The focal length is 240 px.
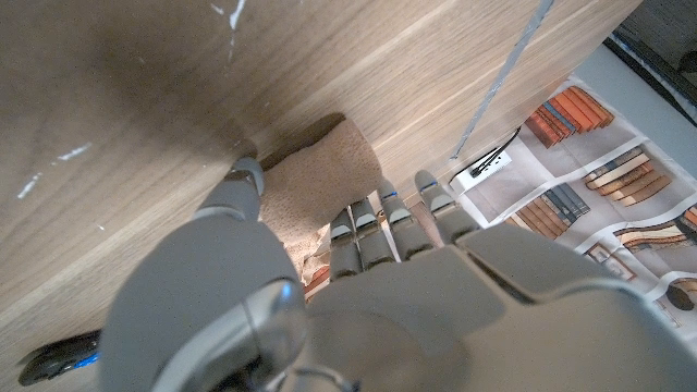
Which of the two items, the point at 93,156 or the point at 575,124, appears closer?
the point at 93,156

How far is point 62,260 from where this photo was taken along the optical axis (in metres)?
0.133

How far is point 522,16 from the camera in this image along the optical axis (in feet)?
0.585

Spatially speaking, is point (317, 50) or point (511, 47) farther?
point (511, 47)

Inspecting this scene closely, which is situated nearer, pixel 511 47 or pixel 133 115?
pixel 133 115

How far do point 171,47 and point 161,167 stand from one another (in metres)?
0.058

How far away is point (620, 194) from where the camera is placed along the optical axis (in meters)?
0.563

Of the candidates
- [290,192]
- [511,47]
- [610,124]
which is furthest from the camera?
[610,124]

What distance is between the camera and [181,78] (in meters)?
0.089

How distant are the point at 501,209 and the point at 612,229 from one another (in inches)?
9.74

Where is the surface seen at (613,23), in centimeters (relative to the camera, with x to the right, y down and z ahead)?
(33.9, -20.6, 30.5)

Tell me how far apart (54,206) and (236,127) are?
0.081m

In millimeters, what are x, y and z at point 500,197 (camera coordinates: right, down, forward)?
(437, -10, 674)

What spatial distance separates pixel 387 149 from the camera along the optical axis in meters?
0.250

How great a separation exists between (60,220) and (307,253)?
10.57 inches

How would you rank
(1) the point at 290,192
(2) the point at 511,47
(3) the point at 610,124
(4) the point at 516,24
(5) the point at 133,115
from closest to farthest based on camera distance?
1. (5) the point at 133,115
2. (1) the point at 290,192
3. (4) the point at 516,24
4. (2) the point at 511,47
5. (3) the point at 610,124

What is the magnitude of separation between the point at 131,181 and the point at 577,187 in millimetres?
860

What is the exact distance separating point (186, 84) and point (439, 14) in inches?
5.12

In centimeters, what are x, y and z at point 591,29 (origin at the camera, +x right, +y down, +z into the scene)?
(28.8, -18.3, 28.1)

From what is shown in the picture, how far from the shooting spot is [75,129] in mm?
84

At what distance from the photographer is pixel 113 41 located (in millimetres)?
71

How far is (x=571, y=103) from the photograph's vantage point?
0.624 meters

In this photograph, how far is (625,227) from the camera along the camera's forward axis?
58.7cm
